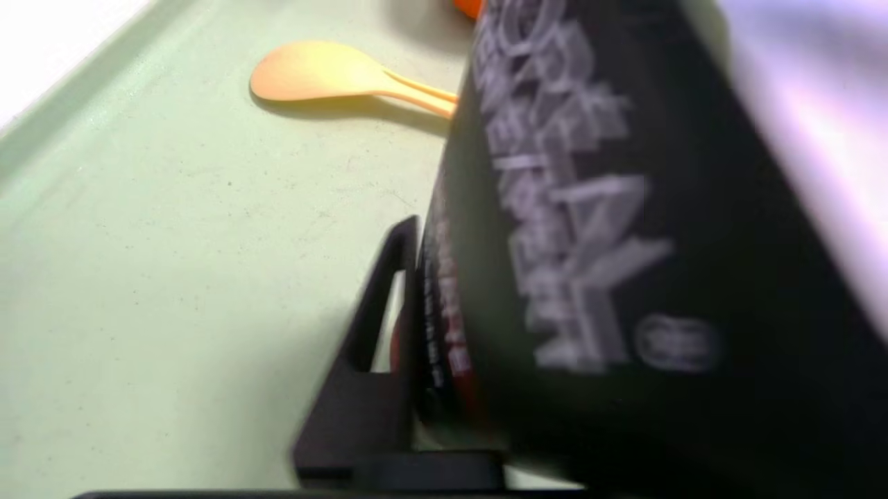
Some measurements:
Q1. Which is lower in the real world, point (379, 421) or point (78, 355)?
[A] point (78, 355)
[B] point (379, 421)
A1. [A] point (78, 355)

